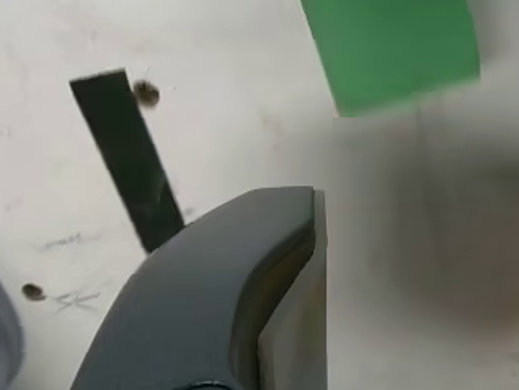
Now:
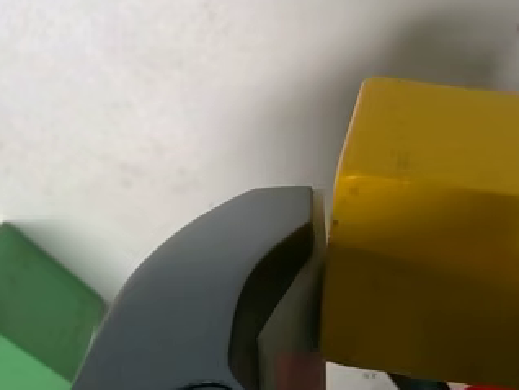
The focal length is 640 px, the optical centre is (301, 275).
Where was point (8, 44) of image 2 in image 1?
out of view
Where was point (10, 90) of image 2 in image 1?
out of view
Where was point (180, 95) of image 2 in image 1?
out of view
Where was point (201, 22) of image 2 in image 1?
out of view
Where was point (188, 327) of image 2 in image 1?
on the gripper
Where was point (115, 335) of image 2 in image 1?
on the gripper
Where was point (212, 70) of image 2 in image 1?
out of view
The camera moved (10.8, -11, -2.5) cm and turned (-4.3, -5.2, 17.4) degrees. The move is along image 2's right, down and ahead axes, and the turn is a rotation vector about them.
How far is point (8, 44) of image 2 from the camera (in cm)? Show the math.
Same point in image 1: out of view, so can't triangulate
Estimated depth ≈ 16.2 cm
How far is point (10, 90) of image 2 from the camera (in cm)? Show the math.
Same point in image 1: out of view, so can't triangulate
Estimated depth ≈ 17.0 cm
